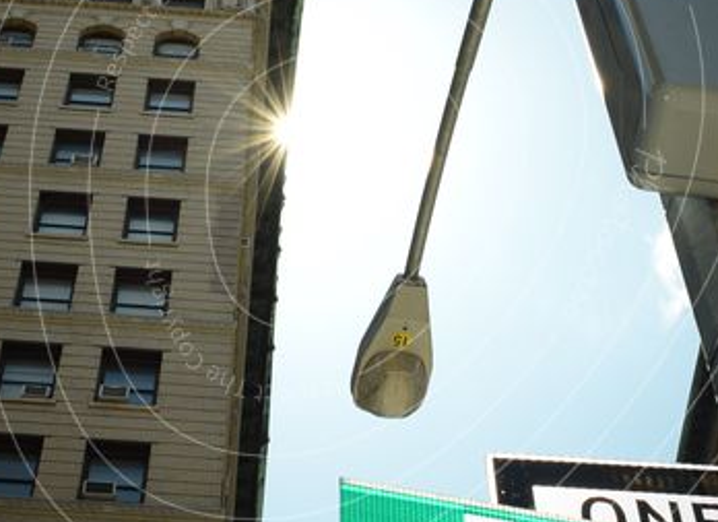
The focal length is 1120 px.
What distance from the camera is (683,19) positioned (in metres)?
2.45

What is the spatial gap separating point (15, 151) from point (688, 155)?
32151mm

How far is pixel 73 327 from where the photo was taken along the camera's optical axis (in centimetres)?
2860

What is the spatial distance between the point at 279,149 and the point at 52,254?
11.5 m

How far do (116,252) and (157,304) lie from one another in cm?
210

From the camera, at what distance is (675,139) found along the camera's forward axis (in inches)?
90.4

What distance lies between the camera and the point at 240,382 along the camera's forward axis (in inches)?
1142

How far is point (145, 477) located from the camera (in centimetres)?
2583

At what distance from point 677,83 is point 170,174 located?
3081cm

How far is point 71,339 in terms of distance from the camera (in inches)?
1114

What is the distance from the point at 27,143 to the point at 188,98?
5.39 meters

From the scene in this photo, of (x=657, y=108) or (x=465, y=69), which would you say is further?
(x=465, y=69)

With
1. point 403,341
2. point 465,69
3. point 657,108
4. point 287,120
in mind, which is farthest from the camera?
point 287,120

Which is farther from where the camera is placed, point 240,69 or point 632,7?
point 240,69

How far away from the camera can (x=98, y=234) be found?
30772 mm

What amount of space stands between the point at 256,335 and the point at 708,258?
41.0 meters

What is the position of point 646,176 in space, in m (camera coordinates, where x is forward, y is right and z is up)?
(2.37, 0.60, 0.18)

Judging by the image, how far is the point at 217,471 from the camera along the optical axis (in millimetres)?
26038

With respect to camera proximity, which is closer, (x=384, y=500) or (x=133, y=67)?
(x=384, y=500)

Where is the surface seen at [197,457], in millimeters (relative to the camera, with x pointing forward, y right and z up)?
(26272, -3794, -4575)

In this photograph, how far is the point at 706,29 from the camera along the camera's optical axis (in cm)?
244

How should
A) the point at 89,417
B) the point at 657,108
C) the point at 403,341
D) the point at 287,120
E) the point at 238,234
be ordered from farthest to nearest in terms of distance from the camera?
the point at 287,120 → the point at 238,234 → the point at 89,417 → the point at 403,341 → the point at 657,108

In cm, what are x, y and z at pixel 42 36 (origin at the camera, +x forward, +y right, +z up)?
(3659, -1042, 740)
